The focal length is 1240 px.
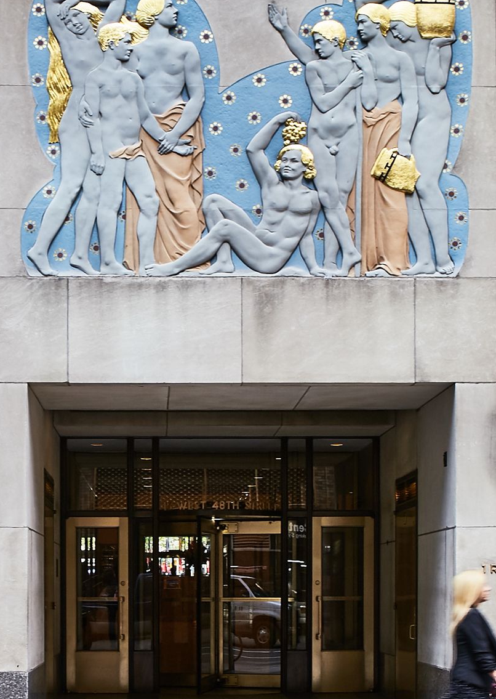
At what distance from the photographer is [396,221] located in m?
12.7

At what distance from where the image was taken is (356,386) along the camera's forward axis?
1267cm

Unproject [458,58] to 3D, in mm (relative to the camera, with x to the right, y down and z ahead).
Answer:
(2162, -2987, 12761)

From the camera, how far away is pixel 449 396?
12.7m

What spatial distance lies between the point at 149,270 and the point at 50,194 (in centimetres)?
127

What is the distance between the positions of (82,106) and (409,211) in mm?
3492

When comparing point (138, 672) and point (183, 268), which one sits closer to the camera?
point (183, 268)

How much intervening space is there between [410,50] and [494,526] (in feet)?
16.1

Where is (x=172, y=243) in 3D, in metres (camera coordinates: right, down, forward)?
(-0.77, -1.07, 12.57)

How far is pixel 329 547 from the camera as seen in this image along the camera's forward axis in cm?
1658

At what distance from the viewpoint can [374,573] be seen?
54.2 ft

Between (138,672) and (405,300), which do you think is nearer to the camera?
(405,300)

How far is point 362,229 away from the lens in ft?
41.6

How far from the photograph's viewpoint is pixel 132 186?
12581 mm

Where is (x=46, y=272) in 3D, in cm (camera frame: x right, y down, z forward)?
(-201, -77, 1243)

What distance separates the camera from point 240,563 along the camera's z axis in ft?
55.5

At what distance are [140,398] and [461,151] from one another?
4246 millimetres

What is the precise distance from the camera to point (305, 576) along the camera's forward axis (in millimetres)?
16524

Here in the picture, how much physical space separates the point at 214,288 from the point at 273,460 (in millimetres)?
4867

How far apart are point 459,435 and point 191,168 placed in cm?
381

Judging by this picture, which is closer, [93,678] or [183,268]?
[183,268]
